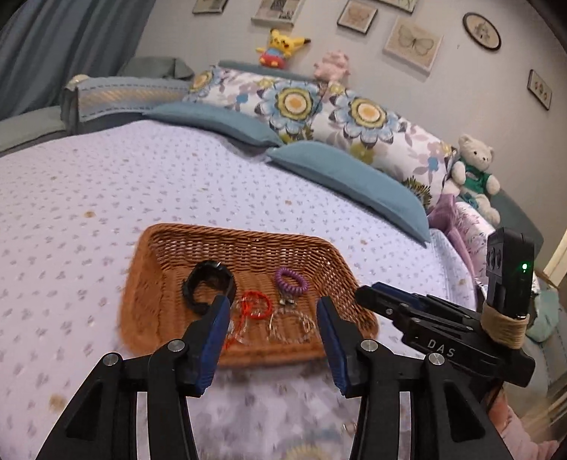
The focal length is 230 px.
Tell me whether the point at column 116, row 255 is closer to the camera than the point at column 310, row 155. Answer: Yep
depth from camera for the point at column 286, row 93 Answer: About 917 mm
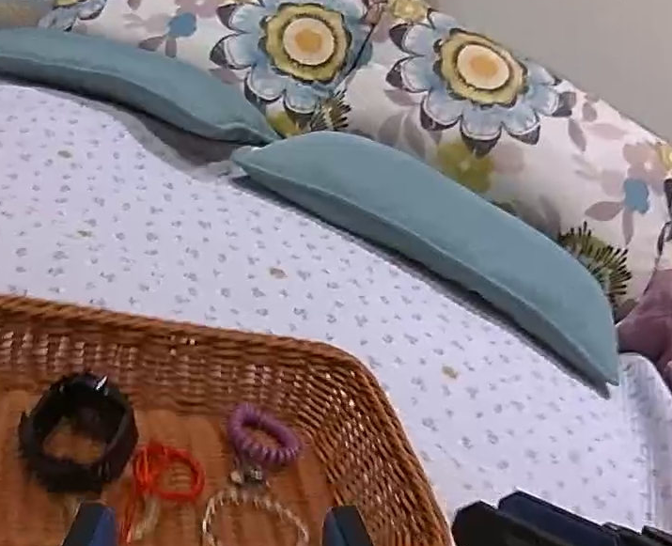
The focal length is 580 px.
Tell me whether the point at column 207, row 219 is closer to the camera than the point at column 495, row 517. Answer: Nope
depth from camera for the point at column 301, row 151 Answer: About 855 mm
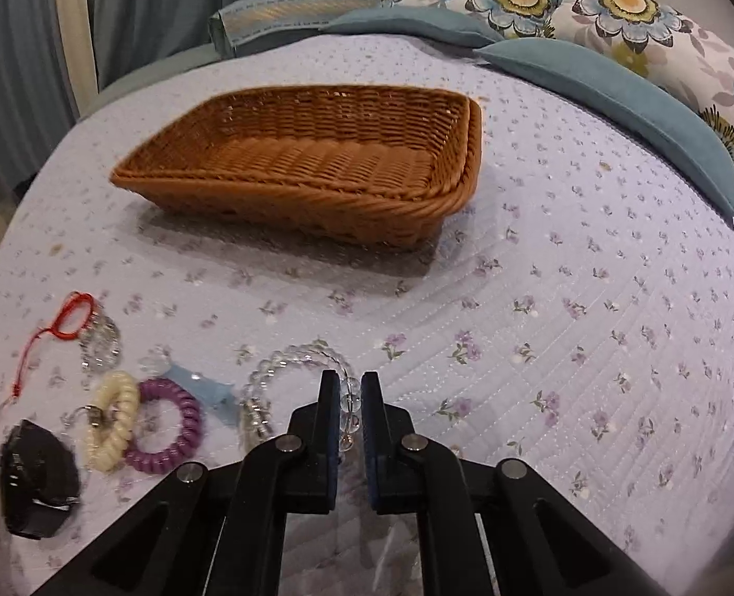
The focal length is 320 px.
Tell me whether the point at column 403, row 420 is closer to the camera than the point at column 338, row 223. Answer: Yep
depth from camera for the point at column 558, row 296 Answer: About 175 mm
